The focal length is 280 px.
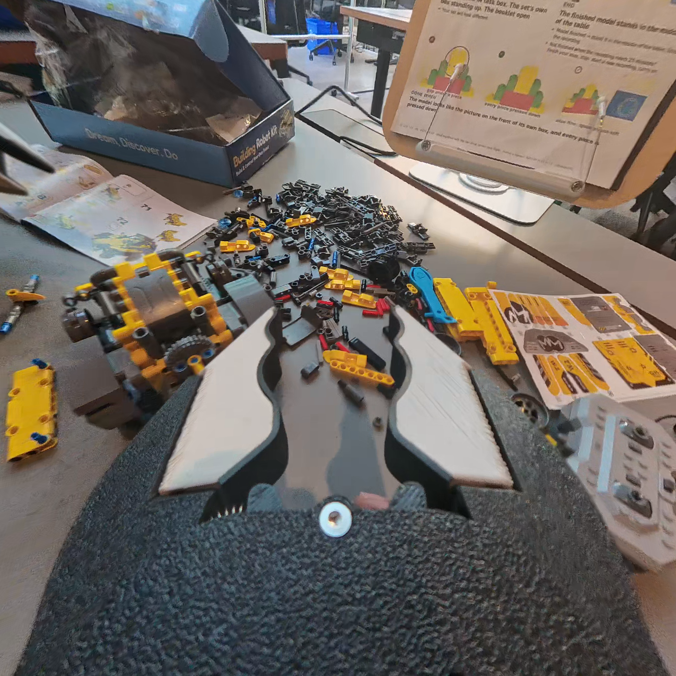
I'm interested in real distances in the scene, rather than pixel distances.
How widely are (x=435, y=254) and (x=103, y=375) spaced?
0.35 m

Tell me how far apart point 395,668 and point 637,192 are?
0.51 meters

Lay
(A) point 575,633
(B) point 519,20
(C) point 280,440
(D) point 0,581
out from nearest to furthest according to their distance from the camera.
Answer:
(A) point 575,633, (C) point 280,440, (D) point 0,581, (B) point 519,20

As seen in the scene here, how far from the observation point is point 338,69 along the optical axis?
3855mm

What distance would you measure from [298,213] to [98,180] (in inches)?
10.95

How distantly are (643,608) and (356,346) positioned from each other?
0.24m

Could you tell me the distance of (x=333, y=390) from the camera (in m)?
0.24

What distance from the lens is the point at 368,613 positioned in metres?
0.04

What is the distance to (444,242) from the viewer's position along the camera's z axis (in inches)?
15.00

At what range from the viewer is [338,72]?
378.5 cm

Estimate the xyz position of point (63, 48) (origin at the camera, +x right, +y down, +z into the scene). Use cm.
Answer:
(-36.5, -38.6, 37.7)

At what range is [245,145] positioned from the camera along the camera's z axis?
40.6 centimetres

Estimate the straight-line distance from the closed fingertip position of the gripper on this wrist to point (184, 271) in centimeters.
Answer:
10.7

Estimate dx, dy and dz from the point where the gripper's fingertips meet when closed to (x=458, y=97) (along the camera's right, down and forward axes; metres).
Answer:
(0.155, -0.295, 0.212)

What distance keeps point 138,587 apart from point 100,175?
1.713 ft

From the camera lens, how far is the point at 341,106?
701 mm

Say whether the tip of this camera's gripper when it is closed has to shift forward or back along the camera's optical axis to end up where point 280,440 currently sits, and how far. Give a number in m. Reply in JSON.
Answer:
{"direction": "back", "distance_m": 0.081}

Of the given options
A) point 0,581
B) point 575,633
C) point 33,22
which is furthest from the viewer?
point 33,22

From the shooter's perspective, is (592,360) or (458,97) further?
(458,97)

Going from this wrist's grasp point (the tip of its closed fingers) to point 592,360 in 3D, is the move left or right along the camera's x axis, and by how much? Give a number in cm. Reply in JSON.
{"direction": "right", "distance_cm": 24.8}

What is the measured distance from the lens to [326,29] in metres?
3.81

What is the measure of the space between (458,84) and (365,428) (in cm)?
43.8

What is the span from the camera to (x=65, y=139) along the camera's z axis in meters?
0.44

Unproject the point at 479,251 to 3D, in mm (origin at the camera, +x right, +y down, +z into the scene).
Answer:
(186, -114, 374)

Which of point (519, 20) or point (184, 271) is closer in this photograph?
point (184, 271)

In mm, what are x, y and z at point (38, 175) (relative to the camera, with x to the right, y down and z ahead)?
(-384, -208, 364)
